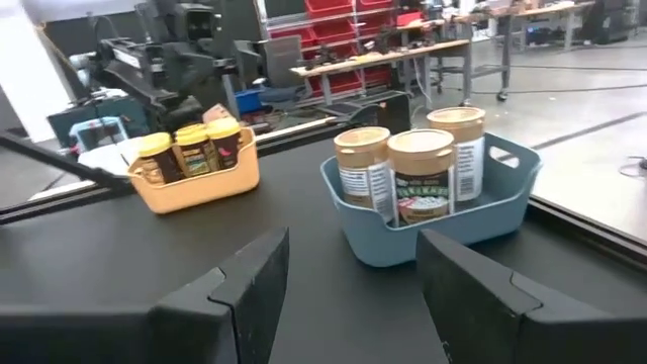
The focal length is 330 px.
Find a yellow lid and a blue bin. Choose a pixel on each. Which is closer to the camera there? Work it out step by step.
Yellow lid: at (156, 142), depth ≈ 50.8 cm
Blue bin: at (486, 218), depth ≈ 30.9 cm
Comparison: 30.9 < 50.8
Answer: blue bin
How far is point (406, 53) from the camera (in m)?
3.27
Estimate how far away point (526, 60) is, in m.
5.34
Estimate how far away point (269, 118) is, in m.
3.93
